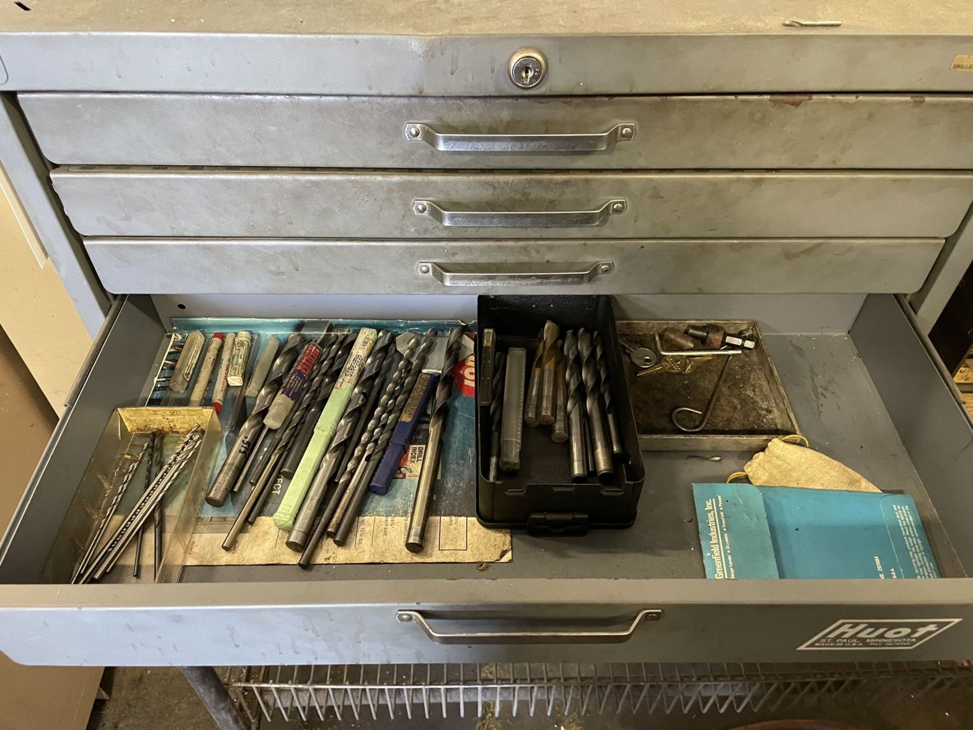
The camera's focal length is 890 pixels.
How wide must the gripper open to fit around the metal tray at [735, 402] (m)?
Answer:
Maybe 0.105 metres.
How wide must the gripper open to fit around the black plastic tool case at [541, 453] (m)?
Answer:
Maybe 0.085 metres.
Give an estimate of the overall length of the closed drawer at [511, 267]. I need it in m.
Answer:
It comes to about 0.471 metres.
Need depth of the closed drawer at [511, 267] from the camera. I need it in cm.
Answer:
The depth is 50.6 centimetres.
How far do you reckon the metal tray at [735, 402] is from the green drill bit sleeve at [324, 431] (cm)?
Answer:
My estimate is 24.5 centimetres.
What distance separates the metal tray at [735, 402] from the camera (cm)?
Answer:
I'd estimate 53.8 centimetres.
